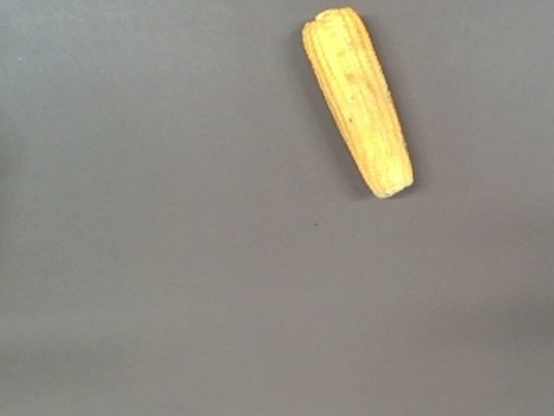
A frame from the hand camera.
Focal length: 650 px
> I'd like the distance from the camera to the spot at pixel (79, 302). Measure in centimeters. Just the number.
61.5
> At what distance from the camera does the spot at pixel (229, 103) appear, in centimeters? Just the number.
57.1
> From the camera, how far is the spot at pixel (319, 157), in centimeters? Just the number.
57.2
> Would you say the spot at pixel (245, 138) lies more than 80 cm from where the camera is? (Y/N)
N
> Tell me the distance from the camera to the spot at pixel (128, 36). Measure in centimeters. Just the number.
56.9
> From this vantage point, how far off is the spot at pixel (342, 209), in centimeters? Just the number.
57.9
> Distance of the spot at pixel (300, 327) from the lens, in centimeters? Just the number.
60.1
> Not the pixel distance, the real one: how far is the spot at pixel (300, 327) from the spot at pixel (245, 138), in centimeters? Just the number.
17.8
